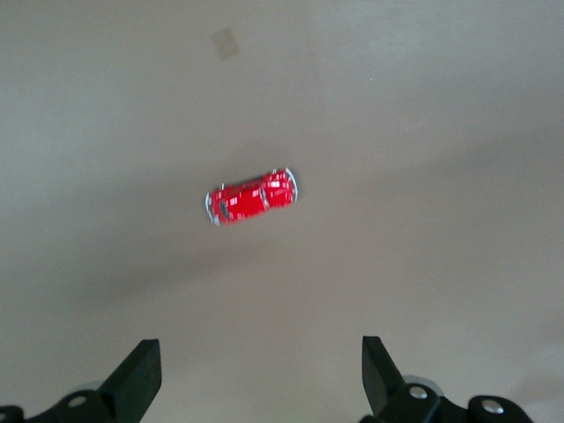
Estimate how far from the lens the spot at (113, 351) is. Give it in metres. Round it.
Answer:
0.50
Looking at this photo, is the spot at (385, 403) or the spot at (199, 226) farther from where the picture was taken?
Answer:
spot at (199, 226)
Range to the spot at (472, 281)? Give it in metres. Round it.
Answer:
0.52
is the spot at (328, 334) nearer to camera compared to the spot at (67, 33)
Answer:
no
